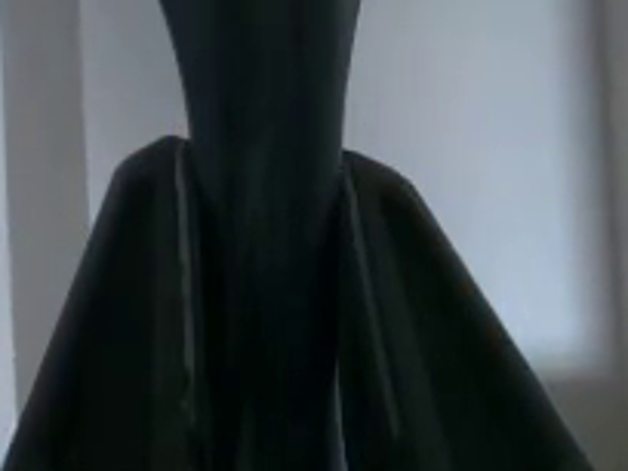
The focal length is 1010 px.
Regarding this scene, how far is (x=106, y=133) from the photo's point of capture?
630mm

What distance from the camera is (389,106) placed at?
2.106 feet

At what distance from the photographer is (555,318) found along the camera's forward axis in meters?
0.641

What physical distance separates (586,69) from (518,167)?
2.81 inches

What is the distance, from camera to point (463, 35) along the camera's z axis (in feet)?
2.092

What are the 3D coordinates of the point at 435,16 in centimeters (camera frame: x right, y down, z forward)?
(7.3, -13.7, 63.9)

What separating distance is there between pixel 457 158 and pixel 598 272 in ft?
0.358

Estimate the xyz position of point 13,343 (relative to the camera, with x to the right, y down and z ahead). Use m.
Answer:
(-0.157, 0.056, 0.510)

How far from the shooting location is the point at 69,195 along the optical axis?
1.950ft

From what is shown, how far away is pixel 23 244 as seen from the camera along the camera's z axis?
0.529 metres

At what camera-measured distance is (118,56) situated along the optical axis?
62.8 cm

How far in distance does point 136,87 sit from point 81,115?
0.131ft

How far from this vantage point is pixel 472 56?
638 millimetres

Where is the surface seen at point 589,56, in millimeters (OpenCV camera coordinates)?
(164, -109, 631)

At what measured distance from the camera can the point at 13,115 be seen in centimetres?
51.6
